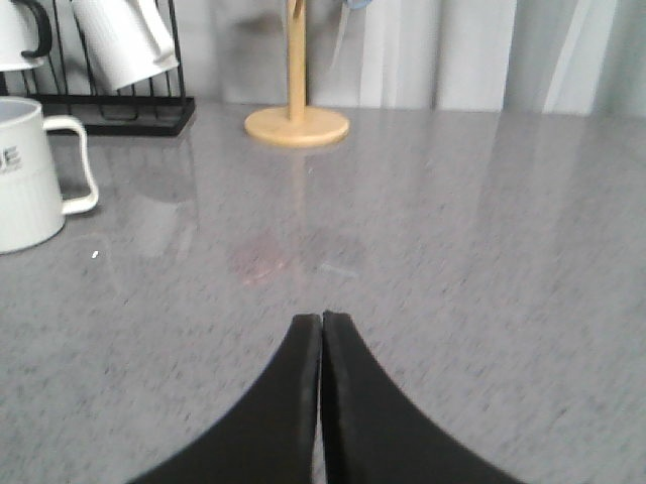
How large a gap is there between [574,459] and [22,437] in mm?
256

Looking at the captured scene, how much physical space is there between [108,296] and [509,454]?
25.3 centimetres

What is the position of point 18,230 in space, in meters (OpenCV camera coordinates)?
(-0.220, 0.000, 0.366)

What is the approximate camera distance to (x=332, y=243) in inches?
15.48

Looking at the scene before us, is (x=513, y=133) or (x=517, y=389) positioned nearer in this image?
(x=517, y=389)

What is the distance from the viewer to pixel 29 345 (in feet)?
0.944

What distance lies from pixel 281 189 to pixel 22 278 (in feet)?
0.744

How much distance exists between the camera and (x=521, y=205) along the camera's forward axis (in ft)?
1.510

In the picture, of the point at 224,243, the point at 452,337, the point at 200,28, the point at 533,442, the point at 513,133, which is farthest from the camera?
the point at 200,28

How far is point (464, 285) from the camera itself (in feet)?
1.139

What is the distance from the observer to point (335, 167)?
531 mm

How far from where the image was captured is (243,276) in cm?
35.0

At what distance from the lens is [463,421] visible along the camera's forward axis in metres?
0.247

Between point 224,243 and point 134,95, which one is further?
point 134,95

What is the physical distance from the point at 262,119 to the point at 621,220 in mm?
412

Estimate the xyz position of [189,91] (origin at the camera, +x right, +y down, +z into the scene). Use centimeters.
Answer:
(-19.9, -21.2, 76.1)

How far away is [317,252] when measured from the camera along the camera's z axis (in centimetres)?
38.1

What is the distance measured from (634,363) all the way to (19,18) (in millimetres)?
645

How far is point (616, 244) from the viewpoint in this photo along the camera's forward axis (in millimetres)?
401

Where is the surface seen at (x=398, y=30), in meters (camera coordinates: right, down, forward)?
(0.109, -0.277, 0.694)

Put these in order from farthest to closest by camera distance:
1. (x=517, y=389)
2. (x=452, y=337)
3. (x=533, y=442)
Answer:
(x=452, y=337) → (x=517, y=389) → (x=533, y=442)

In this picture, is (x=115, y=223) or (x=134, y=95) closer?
(x=115, y=223)

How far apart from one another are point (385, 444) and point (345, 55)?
2.295ft
